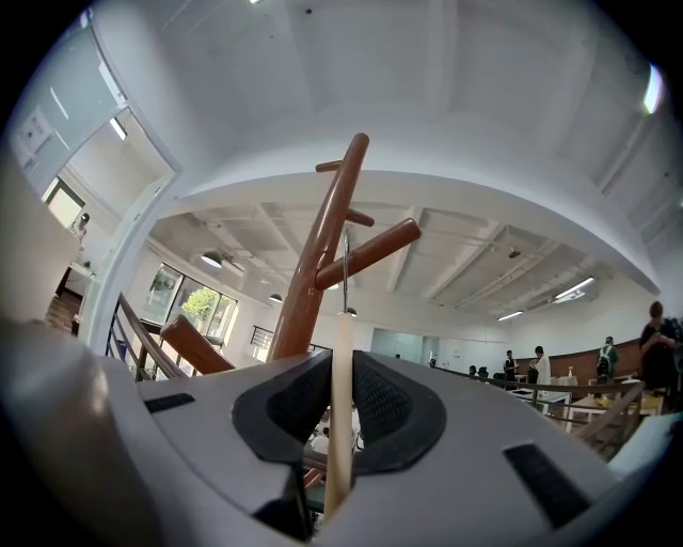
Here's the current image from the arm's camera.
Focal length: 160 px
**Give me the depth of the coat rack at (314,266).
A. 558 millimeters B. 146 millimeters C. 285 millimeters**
B

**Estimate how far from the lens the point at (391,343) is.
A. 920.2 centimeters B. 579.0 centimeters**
B

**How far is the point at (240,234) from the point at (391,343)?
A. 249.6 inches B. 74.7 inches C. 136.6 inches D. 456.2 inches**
A

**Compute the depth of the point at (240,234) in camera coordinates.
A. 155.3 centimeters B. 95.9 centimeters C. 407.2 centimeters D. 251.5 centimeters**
C

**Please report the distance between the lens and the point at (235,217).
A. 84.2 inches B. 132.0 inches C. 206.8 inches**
B

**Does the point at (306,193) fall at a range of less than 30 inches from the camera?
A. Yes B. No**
B

